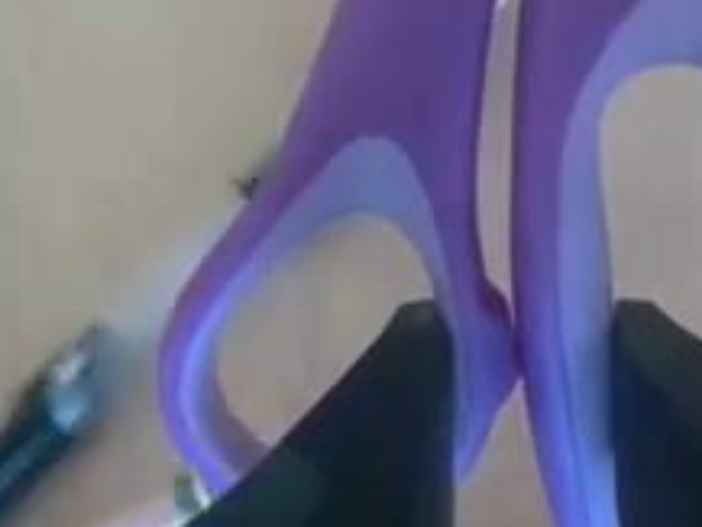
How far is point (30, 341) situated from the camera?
0.542 feet

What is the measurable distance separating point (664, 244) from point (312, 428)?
9.1 cm

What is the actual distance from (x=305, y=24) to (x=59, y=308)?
0.193 feet

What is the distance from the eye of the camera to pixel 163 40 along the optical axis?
0.169 metres

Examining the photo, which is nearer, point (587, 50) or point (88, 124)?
point (587, 50)

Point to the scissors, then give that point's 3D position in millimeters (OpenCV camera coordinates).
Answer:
(567, 124), at (18, -11, 83)

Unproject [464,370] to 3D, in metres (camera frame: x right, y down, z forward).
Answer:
(0.010, 0.009, 0.091)

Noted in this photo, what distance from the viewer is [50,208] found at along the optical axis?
16.8 cm

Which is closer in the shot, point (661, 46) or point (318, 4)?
point (661, 46)

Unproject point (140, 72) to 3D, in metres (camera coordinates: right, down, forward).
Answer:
(-0.034, -0.031, 0.169)

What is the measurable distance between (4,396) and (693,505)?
0.118 m

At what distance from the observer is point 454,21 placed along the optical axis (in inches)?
3.19

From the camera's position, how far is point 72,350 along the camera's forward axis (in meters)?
0.162

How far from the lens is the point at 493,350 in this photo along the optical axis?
9.1cm

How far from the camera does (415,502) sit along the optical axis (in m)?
0.075

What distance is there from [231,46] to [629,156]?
0.065 m

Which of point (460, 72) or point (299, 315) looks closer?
point (460, 72)

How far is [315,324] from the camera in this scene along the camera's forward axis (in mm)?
158
